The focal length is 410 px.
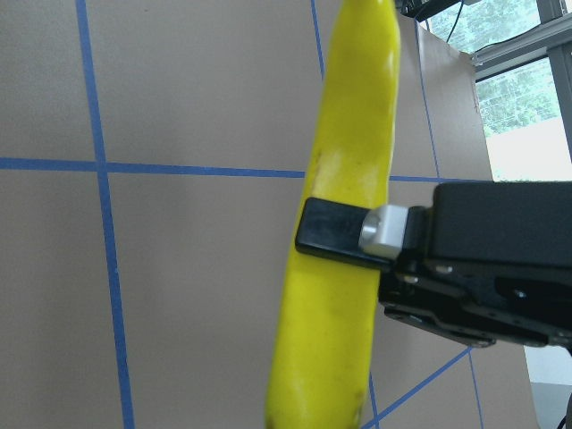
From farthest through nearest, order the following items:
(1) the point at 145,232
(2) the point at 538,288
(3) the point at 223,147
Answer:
(3) the point at 223,147
(1) the point at 145,232
(2) the point at 538,288

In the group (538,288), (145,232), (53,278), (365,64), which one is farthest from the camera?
(145,232)

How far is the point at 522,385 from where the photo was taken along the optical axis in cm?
114.3

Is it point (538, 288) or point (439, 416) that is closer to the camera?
point (538, 288)

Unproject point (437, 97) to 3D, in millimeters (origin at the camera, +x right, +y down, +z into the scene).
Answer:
(380, -297, 1040)

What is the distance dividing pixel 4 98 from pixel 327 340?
36.2 cm

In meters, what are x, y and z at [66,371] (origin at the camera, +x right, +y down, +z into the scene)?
(-0.191, 0.135, 0.359)

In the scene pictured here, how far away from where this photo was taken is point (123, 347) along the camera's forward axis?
1.302 feet

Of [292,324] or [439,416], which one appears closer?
[292,324]

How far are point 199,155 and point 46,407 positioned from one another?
0.29 m

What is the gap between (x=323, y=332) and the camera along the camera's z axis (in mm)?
149

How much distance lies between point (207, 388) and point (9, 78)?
1.180 feet

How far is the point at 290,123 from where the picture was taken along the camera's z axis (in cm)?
62.3

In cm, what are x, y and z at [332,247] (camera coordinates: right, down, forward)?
(1.7, 1.1, 15.0)

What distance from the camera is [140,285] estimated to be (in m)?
0.42

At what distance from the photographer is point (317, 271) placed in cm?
15.5

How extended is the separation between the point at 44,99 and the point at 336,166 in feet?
1.09

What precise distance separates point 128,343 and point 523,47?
1299 mm

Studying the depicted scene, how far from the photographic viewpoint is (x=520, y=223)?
120 mm

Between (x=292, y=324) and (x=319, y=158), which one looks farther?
(x=319, y=158)

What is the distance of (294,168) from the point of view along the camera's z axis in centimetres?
61.4

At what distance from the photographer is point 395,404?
0.70 m

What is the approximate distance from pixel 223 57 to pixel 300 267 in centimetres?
46.2
